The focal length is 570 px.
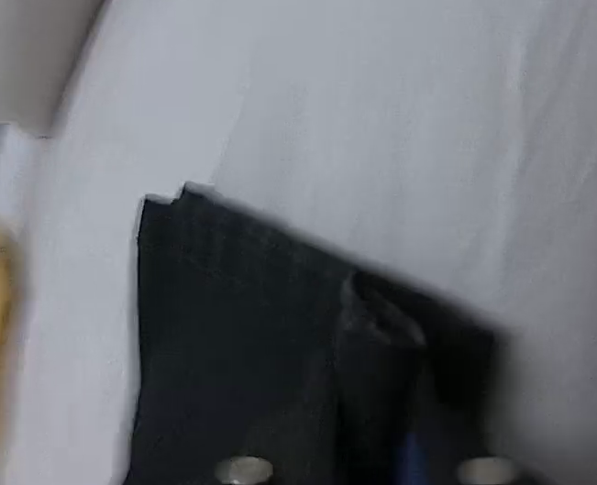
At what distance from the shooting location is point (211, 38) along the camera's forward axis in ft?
1.238

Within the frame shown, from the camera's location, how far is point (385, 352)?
111mm

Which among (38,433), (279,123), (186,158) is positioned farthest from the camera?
(38,433)

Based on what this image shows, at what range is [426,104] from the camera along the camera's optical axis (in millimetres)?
175

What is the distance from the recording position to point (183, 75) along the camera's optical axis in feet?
1.339

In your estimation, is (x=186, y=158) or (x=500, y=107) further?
(x=186, y=158)

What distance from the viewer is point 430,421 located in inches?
3.80

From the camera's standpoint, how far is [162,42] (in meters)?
0.496

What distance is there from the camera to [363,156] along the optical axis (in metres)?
0.198

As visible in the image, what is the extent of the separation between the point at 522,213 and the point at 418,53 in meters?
0.078

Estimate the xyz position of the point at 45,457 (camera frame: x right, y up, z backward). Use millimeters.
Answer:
(-316, -263, -604)

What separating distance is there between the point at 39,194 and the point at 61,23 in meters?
0.425

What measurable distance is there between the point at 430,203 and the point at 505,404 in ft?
0.213

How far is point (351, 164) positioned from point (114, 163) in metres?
0.394

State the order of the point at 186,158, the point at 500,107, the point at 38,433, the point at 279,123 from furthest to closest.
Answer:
the point at 38,433, the point at 186,158, the point at 279,123, the point at 500,107

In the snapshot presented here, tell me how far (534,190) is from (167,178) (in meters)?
0.290

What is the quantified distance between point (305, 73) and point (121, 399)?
0.259 meters

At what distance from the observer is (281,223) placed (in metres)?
0.234

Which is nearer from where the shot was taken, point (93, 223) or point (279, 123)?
point (279, 123)

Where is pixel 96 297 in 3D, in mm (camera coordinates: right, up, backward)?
(-185, -51, -487)

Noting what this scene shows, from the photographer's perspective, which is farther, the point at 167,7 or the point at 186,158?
the point at 167,7

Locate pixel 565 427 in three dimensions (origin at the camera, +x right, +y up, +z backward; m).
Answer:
(0.059, -0.043, -0.111)

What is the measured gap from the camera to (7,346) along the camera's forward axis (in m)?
0.994
